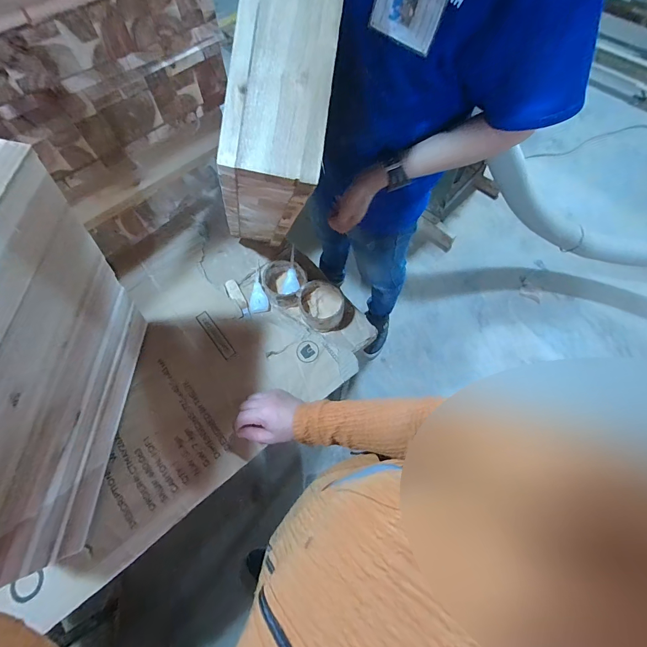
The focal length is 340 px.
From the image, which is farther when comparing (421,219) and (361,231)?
(421,219)

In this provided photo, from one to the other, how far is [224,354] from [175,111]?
424 mm

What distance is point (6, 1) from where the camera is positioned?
33.4 cm

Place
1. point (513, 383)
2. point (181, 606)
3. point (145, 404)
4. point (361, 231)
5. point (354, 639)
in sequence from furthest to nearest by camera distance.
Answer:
point (513, 383), point (181, 606), point (361, 231), point (145, 404), point (354, 639)

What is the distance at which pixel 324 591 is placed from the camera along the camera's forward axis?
24.0 cm

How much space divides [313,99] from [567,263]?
5.670ft

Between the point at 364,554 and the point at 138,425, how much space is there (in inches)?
18.59

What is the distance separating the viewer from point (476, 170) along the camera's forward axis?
1708 millimetres

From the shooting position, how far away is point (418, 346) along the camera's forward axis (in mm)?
1515

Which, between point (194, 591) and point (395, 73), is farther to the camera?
point (194, 591)

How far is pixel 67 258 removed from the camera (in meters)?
0.360

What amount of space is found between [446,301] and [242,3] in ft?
4.710

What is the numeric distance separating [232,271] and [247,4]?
0.448 m

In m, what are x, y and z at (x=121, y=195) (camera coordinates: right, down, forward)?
(-0.370, -0.236, 0.615)

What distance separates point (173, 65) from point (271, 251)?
0.343 meters

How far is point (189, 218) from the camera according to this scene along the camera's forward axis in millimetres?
751

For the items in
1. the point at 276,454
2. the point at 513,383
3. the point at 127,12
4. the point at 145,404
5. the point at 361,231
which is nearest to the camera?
the point at 127,12

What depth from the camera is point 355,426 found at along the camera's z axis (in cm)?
48.6

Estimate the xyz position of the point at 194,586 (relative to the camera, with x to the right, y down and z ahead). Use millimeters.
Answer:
(-387, 788, 1074)

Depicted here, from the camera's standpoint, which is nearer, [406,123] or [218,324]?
[406,123]

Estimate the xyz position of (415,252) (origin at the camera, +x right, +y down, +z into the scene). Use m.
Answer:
(0.452, -0.351, 1.665)

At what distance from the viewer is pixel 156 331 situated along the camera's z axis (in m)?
0.644

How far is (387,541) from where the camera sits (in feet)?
0.790
